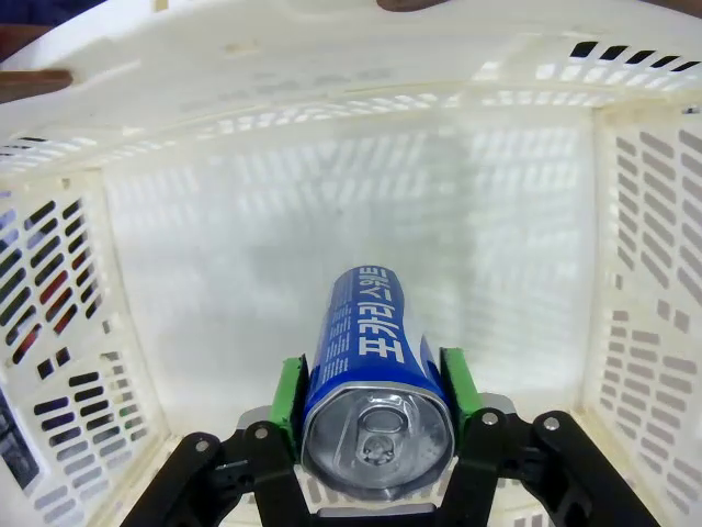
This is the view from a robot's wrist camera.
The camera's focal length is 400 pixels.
Looking at this photo, is the spot at (457, 336) or the blue Pocari Sweat can at (368, 342) farther from where the picture was taken?

the spot at (457, 336)

Can you tell how far the spot at (109, 497) is from the camera?

roughly 8.5 inches

How far away from the viewer does the spot at (507, 283) sit?

roughly 10.1 inches

